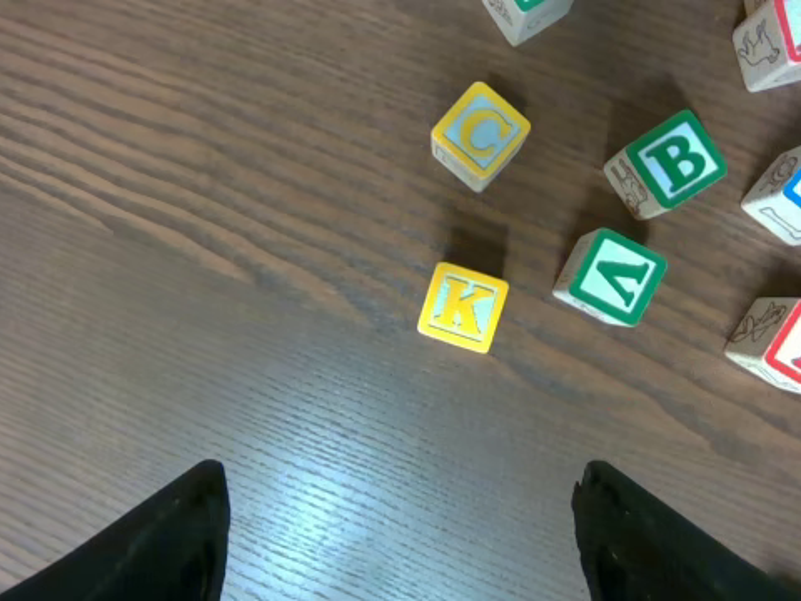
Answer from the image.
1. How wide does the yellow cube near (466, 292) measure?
I'd put it at 2.9cm.
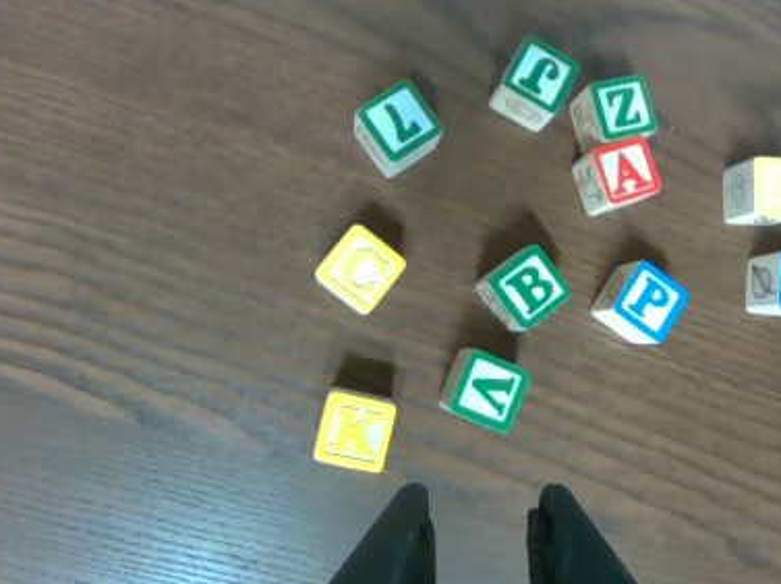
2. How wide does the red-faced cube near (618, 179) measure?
I'd put it at 3.8cm.
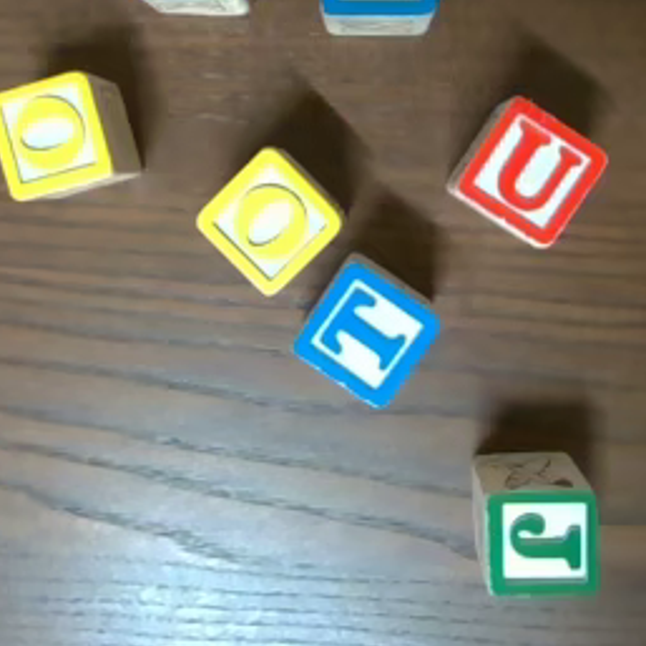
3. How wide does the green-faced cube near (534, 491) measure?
I'd put it at 3.2cm.
